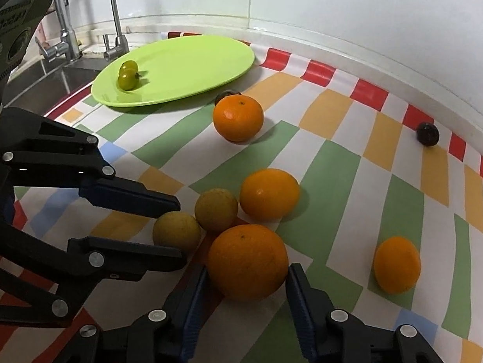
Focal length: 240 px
Suppose a radar at the camera lens pinged once. Would the echo off the yellow fruit at pixel <216, 205> arrive after the echo off the dark fruit at pixel <427, 133>? no
Stretching a string straight from the camera to each, which of the yellow fruit at pixel <216, 205> or the dark fruit at pixel <427, 133> needs more string? the dark fruit
If someone said the yellow fruit at pixel <216, 205> is to the right of the dark fruit at pixel <427, 133> in this photo, would they be right? no
Would pushing the dark fruit at pixel <427, 133> to the left, as seen from the camera, move it toward the yellow fruit at pixel <216, 205>? yes
